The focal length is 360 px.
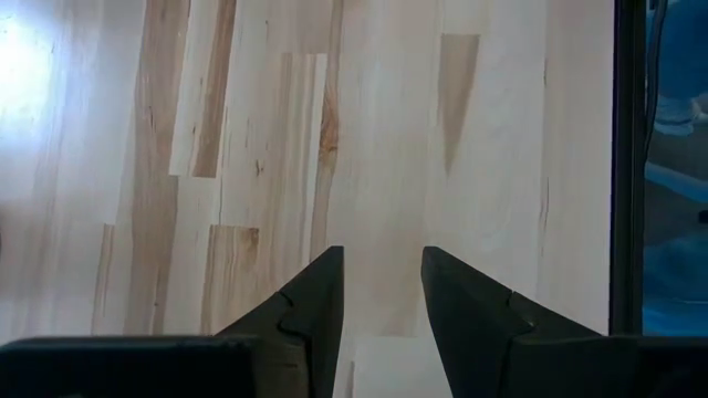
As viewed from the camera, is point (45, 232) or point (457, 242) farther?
point (45, 232)

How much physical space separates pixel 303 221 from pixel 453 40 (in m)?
0.195

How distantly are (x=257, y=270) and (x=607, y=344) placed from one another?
284 millimetres

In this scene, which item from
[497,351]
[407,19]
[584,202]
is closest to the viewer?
[497,351]

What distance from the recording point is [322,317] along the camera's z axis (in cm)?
6.7

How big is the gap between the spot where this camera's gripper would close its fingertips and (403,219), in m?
0.181

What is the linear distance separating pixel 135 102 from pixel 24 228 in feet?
0.507

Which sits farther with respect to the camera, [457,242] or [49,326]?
[49,326]

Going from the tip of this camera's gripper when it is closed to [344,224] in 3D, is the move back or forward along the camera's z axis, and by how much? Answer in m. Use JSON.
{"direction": "forward", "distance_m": 0.184}

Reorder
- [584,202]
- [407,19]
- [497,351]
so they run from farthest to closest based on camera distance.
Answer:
1. [407,19]
2. [584,202]
3. [497,351]

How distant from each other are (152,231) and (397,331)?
0.227 metres

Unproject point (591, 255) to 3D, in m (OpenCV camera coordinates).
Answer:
(0.178, 0.041, 0.269)

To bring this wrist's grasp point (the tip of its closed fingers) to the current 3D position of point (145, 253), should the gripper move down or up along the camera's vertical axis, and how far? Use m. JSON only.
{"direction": "down", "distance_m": 0.026}

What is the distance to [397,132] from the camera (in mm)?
294

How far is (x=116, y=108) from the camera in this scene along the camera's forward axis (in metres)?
0.326

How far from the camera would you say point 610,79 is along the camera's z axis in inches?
10.94

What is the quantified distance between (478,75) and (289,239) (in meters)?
0.205

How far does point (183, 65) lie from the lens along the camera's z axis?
0.322 metres

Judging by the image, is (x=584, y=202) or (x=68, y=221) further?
(x=68, y=221)

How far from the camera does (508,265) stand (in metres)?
0.276

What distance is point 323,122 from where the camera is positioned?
0.993 ft

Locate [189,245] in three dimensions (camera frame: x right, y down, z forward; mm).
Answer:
(-143, 38, 307)

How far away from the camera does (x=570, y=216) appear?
27.3 cm

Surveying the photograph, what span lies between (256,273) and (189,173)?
4.19 inches

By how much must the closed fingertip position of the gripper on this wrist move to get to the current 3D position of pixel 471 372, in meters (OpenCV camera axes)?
(0.014, 0.017, -0.035)

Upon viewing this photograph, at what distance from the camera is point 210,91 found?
0.317m

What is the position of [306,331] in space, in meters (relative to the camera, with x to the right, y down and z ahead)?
(-0.008, 0.021, 0.059)
